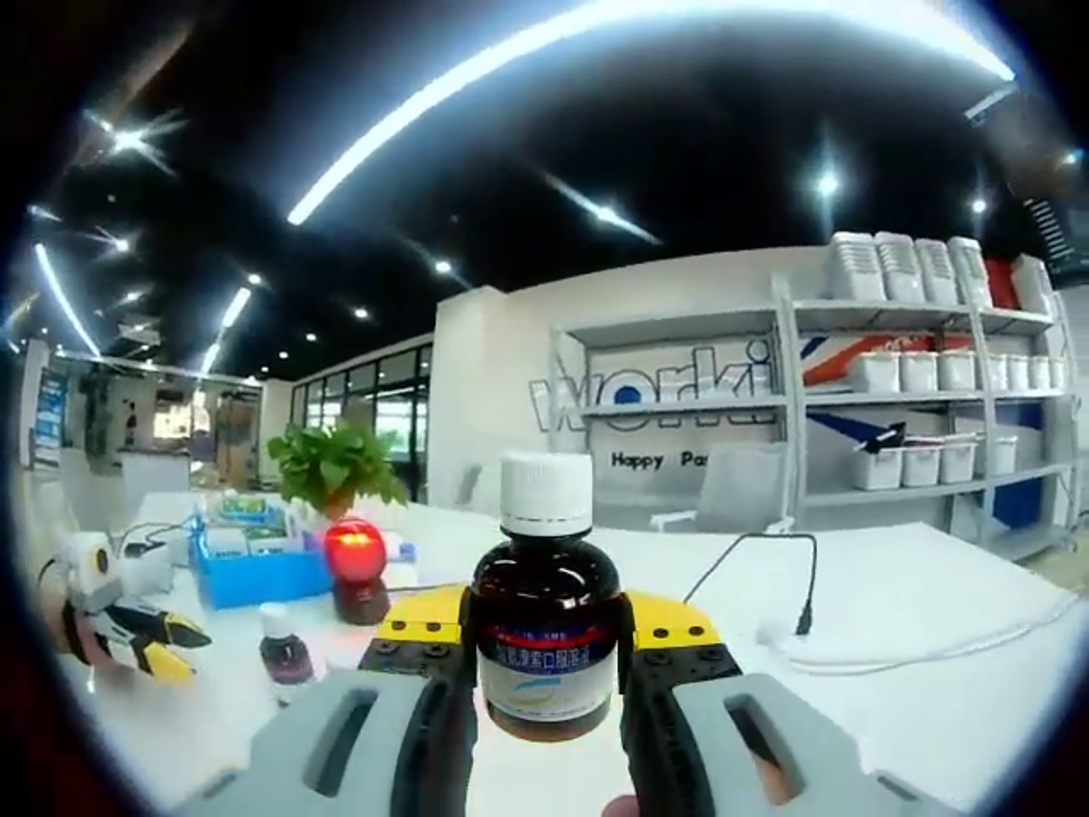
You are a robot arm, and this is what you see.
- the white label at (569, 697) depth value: 8 centimetres
